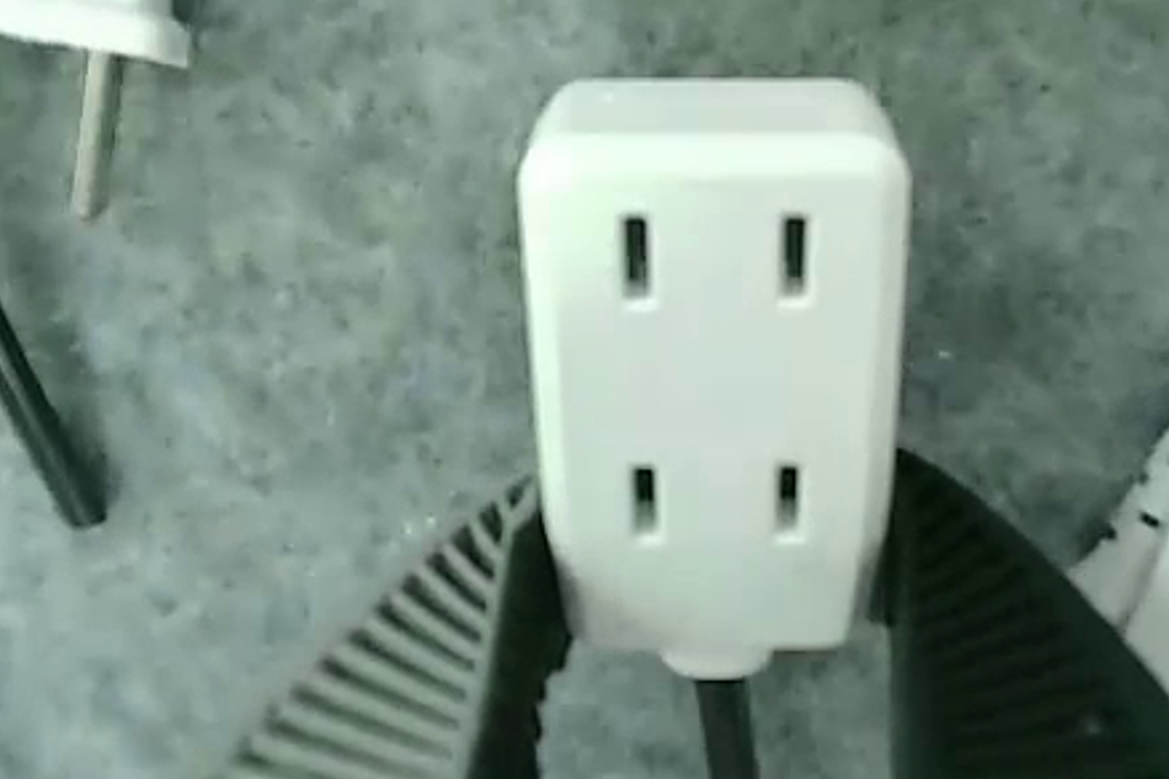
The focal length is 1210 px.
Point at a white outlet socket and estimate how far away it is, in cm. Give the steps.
Location: (719, 332)
Edge pixels: (532, 380), (898, 380)
Size in pixels = 898 - 532 = 366 px
Physical size ~ 3.1 cm
Depth = focal length * physical size / size in pixels = 1210 * 3.1 / 366 = 10.2 cm
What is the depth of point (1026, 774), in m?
0.081
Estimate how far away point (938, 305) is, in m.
0.135
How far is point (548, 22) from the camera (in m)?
0.124
